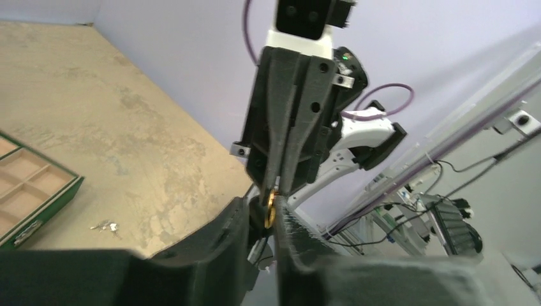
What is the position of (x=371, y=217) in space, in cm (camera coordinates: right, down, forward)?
(47.3, 30.0, 133.4)

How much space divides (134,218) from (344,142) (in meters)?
0.418

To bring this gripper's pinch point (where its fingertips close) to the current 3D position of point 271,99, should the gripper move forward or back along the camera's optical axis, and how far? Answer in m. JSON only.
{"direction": "forward", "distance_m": 0.049}

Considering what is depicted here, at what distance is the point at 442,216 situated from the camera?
628 mm

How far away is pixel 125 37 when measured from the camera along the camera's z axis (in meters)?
0.873

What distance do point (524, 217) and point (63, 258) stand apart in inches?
115.13

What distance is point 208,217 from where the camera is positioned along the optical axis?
25.78 inches

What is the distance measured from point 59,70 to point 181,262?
2.612 ft

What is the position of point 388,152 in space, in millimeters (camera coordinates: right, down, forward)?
(226, -6, 542)

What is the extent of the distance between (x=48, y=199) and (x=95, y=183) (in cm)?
13.0

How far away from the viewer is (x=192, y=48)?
0.832 m

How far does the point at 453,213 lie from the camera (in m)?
0.719

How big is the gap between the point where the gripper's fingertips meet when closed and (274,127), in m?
0.058

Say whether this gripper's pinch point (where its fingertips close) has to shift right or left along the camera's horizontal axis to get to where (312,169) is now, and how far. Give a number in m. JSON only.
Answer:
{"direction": "right", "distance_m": 0.040}

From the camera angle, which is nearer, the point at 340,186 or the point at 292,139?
the point at 292,139

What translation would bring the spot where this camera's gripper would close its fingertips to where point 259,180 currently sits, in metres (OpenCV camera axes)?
(-0.004, -0.007, 0.055)

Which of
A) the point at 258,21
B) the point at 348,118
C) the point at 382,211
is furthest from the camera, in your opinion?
the point at 382,211

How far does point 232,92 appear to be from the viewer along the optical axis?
0.850m

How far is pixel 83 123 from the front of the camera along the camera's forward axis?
1.937 ft

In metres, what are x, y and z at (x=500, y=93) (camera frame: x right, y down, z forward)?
(0.566, -0.156, 0.679)

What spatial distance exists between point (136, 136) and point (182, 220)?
246 mm

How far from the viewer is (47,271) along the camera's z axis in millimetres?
31

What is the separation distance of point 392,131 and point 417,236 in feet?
3.499

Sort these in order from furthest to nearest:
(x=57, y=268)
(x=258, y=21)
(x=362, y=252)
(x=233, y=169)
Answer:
(x=362, y=252) > (x=233, y=169) > (x=258, y=21) > (x=57, y=268)

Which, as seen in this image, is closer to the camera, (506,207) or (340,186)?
(340,186)

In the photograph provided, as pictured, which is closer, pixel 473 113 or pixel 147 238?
pixel 147 238

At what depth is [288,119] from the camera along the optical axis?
19.2 centimetres
